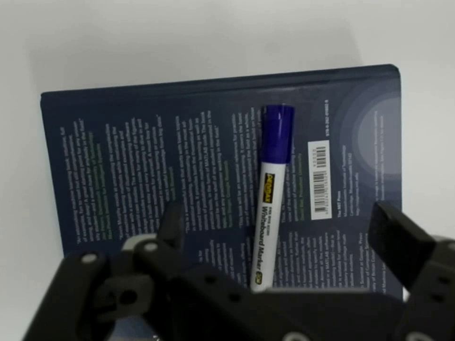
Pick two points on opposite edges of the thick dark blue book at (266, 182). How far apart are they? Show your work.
Actual size ≈ 23.4 cm
Edges: (53, 184), (401, 181)
Apparent size = √((401 - 53)² + (184 - 181)²) = 348 px
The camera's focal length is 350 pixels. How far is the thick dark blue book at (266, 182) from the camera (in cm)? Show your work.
Depth = focal length × actual size / apparent size = 350 × 23.4 / 348 = 23.5 cm
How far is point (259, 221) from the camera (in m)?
0.226
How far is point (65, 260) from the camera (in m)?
0.107
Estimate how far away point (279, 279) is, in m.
0.245
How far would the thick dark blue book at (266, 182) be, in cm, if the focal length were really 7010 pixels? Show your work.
Depth = focal length × actual size / apparent size = 7010 × 23.4 / 348 = 471.4 cm
